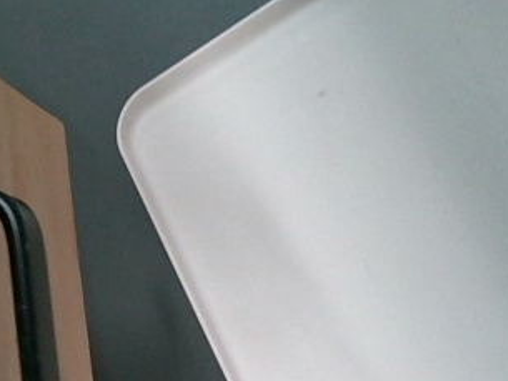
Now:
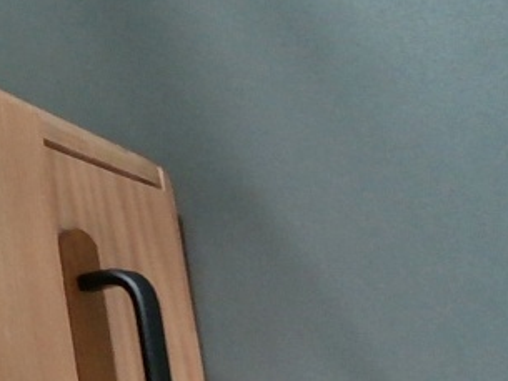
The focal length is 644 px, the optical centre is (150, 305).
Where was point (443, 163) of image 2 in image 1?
hidden
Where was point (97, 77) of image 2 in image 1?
out of view
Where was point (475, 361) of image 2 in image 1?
out of view
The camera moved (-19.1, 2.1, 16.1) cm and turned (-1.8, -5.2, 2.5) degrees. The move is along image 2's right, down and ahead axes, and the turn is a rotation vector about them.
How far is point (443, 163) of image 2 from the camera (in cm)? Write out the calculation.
Same point in image 1: hidden, so can't triangulate
Depth ≈ 32.8 cm
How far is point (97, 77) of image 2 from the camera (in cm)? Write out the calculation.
Same point in image 1: out of view, so can't triangulate
Depth ≈ 42.2 cm
